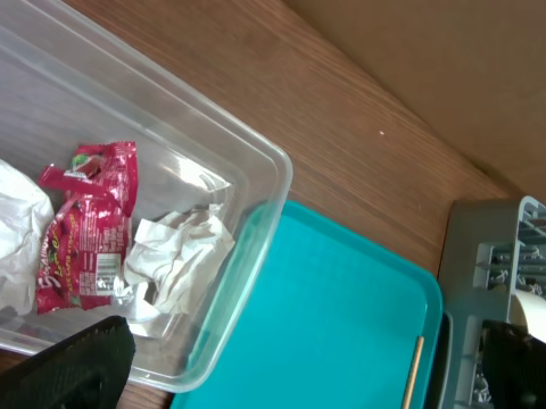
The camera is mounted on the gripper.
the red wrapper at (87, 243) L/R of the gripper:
left
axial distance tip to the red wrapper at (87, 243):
0.17 m
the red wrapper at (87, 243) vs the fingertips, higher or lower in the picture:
higher
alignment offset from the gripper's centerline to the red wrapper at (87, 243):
0.17 m left / 0.08 m down
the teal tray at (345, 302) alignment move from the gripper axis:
0.04 m right / 0.22 m down
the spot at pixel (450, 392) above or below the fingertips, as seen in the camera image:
below
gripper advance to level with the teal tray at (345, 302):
0.27 m
